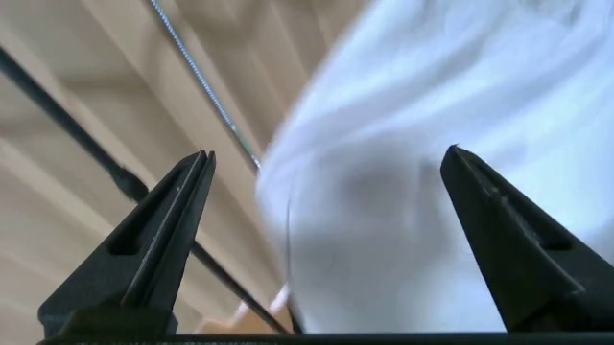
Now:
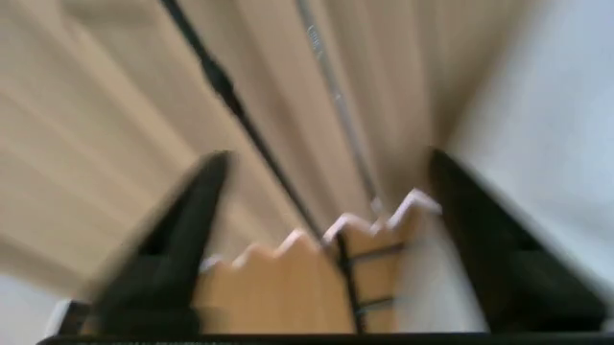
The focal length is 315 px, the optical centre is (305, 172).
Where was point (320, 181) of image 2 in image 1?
[261, 250]
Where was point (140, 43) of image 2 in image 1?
[58, 147]
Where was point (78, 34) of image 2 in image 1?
out of view
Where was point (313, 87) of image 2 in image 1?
[237, 168]
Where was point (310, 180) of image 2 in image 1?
[250, 251]
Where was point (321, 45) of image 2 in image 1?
[239, 132]
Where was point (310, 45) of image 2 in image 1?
[228, 133]
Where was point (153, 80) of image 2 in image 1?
[75, 178]
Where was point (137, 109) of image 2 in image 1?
[61, 206]
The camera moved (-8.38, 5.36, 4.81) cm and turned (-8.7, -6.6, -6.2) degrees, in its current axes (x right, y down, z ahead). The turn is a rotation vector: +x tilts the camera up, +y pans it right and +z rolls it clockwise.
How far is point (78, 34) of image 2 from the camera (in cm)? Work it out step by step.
Same point in image 1: out of view, so can't triangulate
Depth by eye ~ 57.2 cm
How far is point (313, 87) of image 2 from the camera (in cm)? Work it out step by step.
Same point in image 1: (237, 168)
Lens distortion: small
Corrected for the turn = (237, 168) rotated by (8.7, 6.6, 6.2) degrees = (277, 115)
Parallax in x = 277 - 313 = -36 px
Pixels from centre = 277 - 305 = -28 px
Depth = (focal length * move right - pixels from centre * move ahead) / parallax = (315 * (-8.38) - (-28) * 4.81) / (-36) = (-2639.7 - (-134.68)) / (-36) = -2505.02 / (-36) = 69.6 cm
